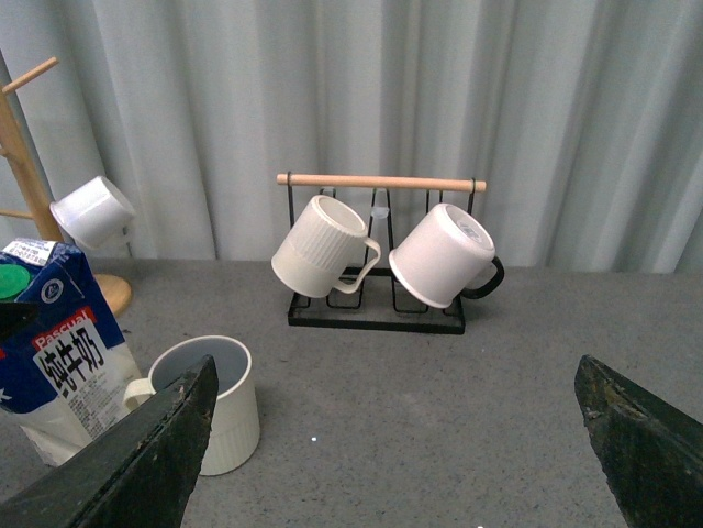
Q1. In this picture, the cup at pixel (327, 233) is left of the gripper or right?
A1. left

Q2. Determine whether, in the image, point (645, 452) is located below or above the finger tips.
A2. below

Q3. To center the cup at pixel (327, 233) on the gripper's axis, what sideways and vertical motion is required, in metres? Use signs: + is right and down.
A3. (-0.036, 0.135)

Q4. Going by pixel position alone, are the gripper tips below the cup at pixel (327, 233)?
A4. yes

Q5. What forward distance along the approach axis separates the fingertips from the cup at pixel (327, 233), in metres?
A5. 0.356

